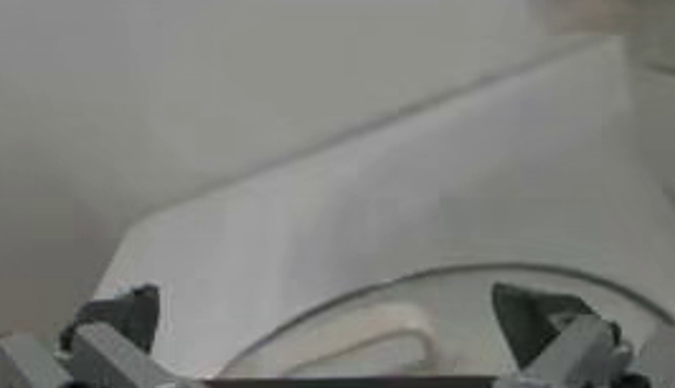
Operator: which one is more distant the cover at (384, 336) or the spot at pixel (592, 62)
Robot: spot at pixel (592, 62)
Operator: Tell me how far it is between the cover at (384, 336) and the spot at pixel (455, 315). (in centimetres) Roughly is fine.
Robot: 11
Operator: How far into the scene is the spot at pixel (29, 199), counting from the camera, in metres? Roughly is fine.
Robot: 0.81
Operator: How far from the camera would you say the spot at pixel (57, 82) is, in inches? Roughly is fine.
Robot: 30
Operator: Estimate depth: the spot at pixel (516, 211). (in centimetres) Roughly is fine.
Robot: 53
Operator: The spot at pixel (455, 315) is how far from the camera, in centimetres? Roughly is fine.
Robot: 45
